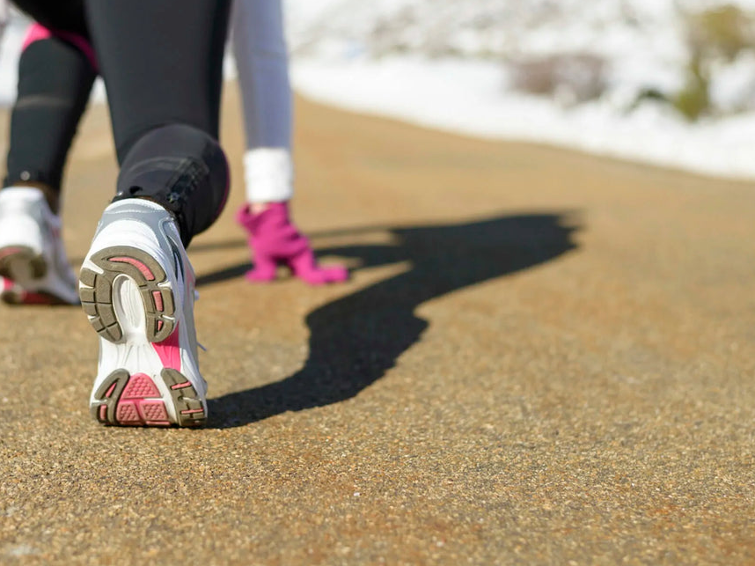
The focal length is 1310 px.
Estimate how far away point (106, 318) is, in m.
1.073
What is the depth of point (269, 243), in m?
1.644
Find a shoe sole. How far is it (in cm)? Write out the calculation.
Position in the image: (158, 326)
Endpoints: (112, 246), (157, 426)
Apparent size = sqrt((157 - 112)^2 + (426 - 246)^2) = 186 px
Actual size: about 15.3 cm
Depth = focal length * actual size / apparent size = 1310 * 15.3 / 186 = 107.8 cm
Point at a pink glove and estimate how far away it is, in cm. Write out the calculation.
Position in the image: (282, 246)
Endpoints: (238, 212), (328, 283)
Apparent size = sqrt((328 - 238)^2 + (283 - 212)^2) = 115 px
Actual size: about 14.4 cm
Depth = focal length * actual size / apparent size = 1310 * 14.4 / 115 = 164.0 cm
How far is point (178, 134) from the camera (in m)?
1.176
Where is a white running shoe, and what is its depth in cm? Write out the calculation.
Position in the image: (142, 319)
Endpoints: (129, 199), (155, 424)
Apparent size = sqrt((155 - 129)^2 + (424 - 199)^2) = 226 px
Actual size: about 18.7 cm
Depth = focal length * actual size / apparent size = 1310 * 18.7 / 226 = 108.4 cm
